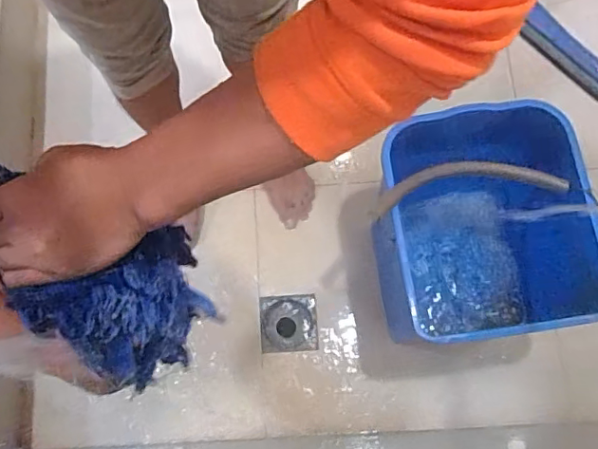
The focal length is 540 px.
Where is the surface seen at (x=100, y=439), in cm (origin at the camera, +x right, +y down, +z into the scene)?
(-37.4, 40.4, 97.3)

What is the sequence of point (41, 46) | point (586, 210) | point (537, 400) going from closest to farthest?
point (586, 210)
point (537, 400)
point (41, 46)

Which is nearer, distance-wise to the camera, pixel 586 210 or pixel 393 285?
pixel 586 210

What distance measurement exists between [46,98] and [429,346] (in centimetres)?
100.8

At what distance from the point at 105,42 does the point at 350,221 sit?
2.010ft

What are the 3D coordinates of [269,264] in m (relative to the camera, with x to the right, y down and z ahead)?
(-0.064, 0.086, 1.134)

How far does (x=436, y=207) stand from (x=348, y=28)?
2.894 feet

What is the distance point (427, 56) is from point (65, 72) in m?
1.170

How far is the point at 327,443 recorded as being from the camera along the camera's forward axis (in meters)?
1.029

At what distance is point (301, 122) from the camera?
1.037 feet

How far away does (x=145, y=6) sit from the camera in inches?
28.23

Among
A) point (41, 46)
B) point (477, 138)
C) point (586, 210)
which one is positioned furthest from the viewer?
point (41, 46)

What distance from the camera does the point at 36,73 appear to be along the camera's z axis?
120.7 cm

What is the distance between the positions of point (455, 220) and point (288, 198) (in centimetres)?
34.6

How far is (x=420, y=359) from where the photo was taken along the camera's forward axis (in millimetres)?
1073

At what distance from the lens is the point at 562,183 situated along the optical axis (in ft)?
2.881

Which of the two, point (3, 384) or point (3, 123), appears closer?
point (3, 384)

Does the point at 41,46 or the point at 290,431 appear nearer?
the point at 290,431

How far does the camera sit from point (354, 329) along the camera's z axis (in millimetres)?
1100

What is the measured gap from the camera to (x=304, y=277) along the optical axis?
112.7 cm

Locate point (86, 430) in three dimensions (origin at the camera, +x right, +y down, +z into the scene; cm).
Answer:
(-39.9, 38.8, 97.2)

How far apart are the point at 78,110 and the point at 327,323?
74.8cm

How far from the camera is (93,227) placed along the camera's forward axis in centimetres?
37.7
